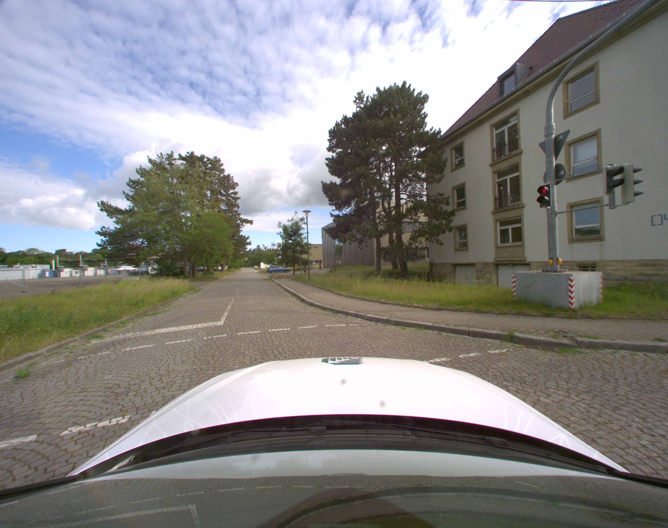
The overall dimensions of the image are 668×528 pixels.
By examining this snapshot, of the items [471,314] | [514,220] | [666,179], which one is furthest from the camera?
[514,220]

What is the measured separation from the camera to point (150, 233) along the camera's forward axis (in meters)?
33.3

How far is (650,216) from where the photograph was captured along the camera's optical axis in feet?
37.1

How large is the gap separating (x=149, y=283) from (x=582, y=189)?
23884 millimetres

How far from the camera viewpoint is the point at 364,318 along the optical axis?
7.42 m

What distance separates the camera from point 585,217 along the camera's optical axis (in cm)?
1556

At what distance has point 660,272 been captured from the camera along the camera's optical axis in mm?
11063

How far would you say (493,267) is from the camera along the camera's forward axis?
18.8m

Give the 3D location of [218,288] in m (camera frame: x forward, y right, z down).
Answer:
(18.75, -9.02, 1.93)

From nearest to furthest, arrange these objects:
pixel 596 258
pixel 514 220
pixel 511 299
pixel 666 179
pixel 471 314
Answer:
1. pixel 471 314
2. pixel 511 299
3. pixel 666 179
4. pixel 596 258
5. pixel 514 220

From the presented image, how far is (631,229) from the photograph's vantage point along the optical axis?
469 inches

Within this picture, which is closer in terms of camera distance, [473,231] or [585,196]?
[585,196]

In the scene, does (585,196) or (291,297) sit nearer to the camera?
(291,297)

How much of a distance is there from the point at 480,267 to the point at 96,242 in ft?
144

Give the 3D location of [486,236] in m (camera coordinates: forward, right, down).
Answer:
(19.22, 11.36, -1.96)

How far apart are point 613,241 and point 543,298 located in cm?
1036

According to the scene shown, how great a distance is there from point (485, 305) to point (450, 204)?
1759cm

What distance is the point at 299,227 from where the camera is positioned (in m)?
30.0

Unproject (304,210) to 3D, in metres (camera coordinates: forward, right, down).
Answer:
(19.08, -2.60, -3.90)

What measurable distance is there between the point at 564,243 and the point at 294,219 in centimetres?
2509

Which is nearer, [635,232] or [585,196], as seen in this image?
[635,232]

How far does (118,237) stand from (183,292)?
24.5m

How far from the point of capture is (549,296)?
656cm
